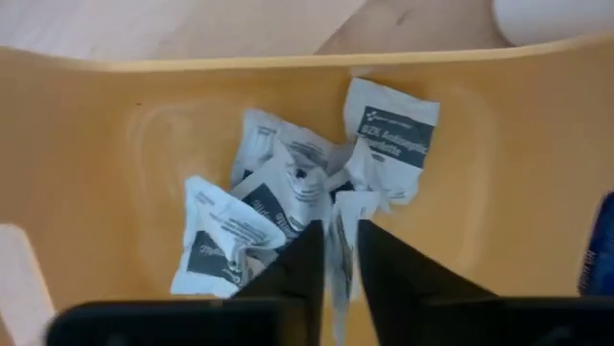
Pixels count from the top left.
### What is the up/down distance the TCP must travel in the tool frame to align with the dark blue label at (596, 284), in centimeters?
down by 2.2 cm

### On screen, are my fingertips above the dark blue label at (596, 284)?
yes

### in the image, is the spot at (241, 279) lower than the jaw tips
yes

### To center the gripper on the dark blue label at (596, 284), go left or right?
right

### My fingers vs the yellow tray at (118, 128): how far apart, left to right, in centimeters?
left by 8.9 cm

